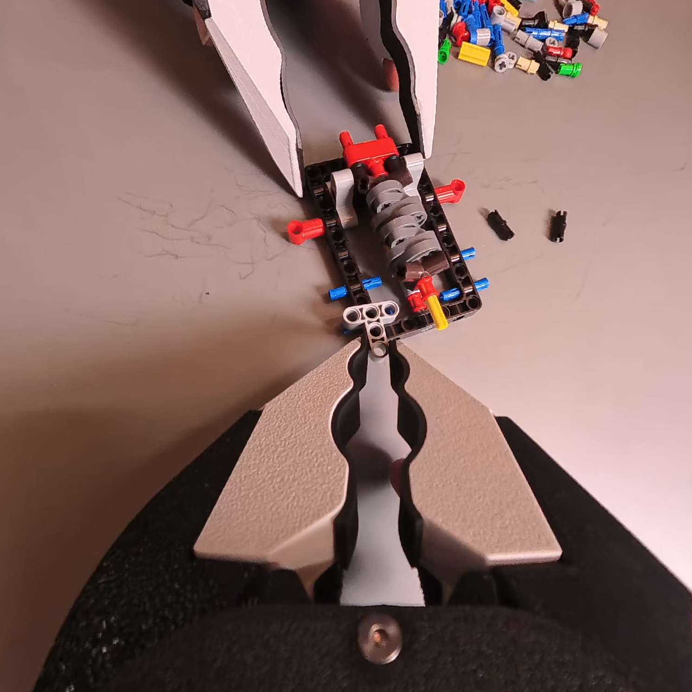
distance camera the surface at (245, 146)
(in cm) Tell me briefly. Measured from the camera, the surface at (245, 146) is 19.5 cm away.
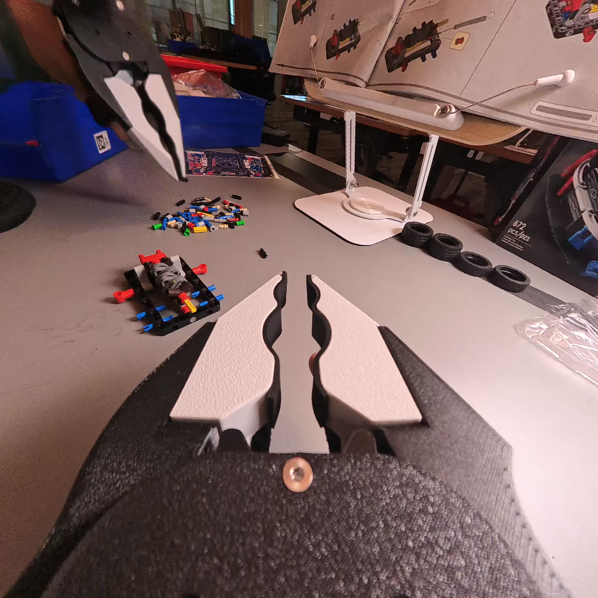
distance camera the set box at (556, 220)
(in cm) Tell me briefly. Measured from the camera, the set box at (556, 220) is 35.0 cm away.
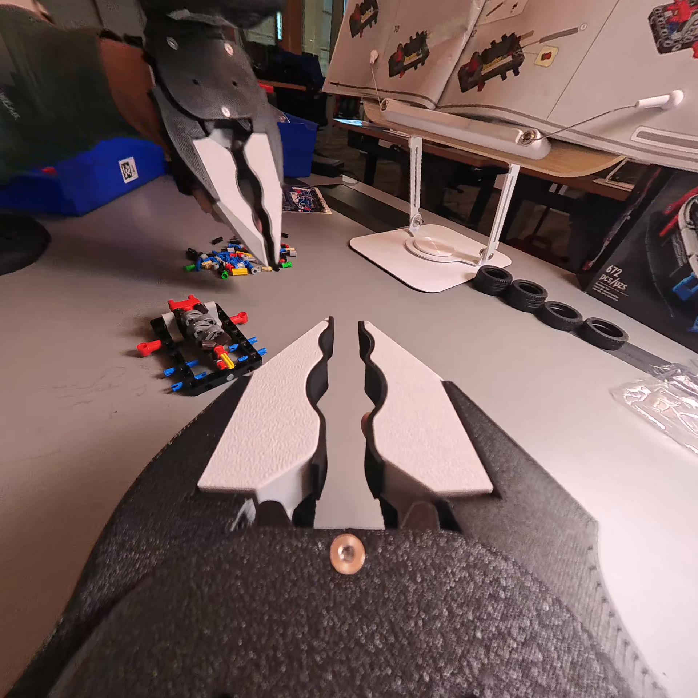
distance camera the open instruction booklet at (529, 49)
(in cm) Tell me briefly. Measured from the camera, the open instruction booklet at (529, 49) is 25.6 cm away.
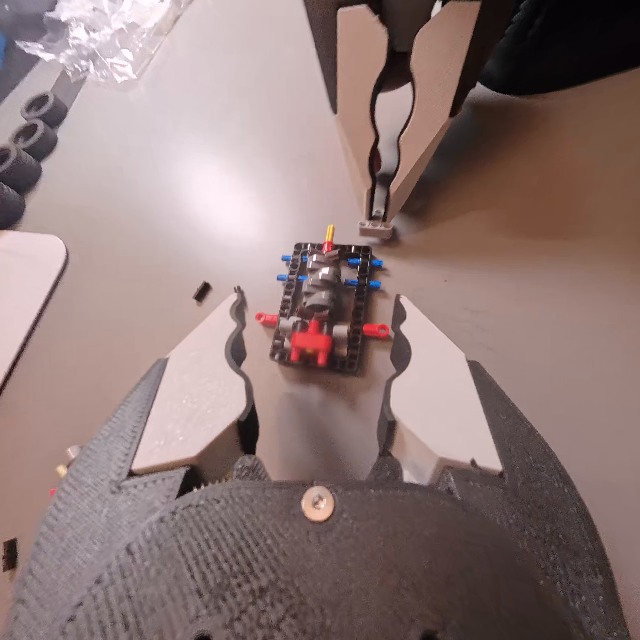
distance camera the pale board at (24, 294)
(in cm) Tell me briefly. Measured from the camera, the pale board at (24, 294) is 22.6 cm away.
